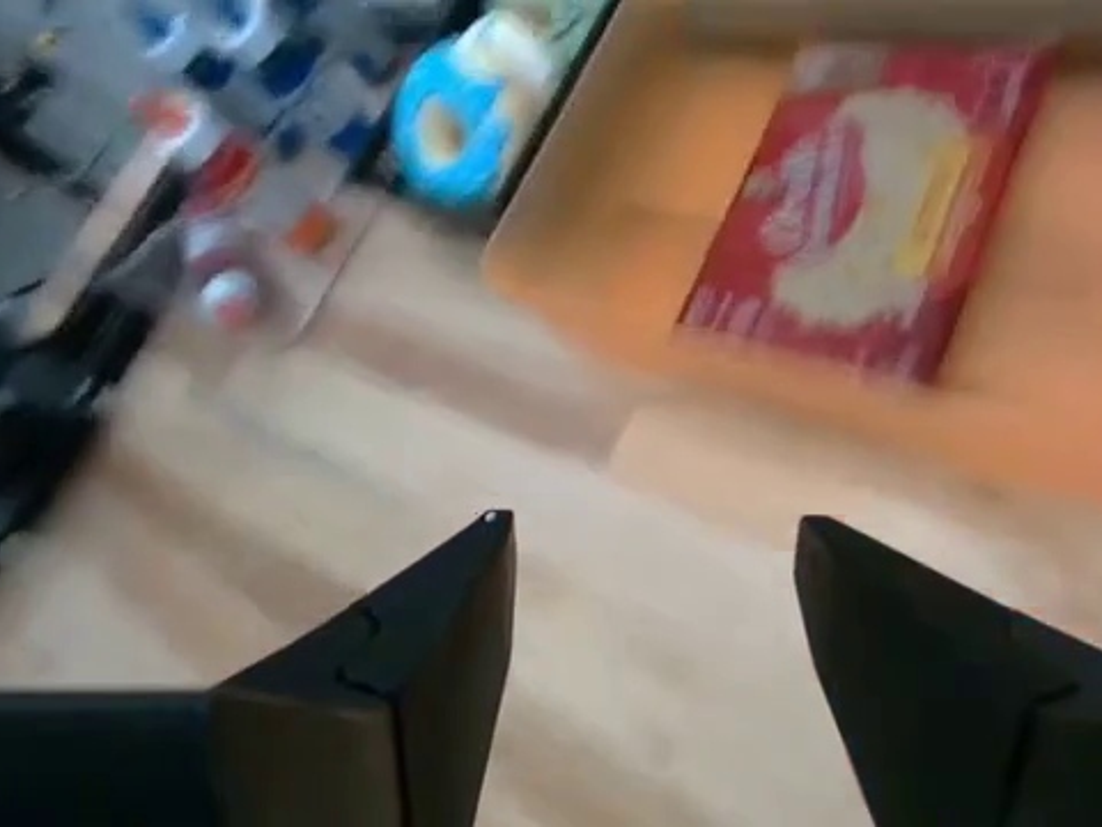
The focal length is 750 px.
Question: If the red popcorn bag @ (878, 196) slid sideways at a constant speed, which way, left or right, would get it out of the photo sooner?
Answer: right

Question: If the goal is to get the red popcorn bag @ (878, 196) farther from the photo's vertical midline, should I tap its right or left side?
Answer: left

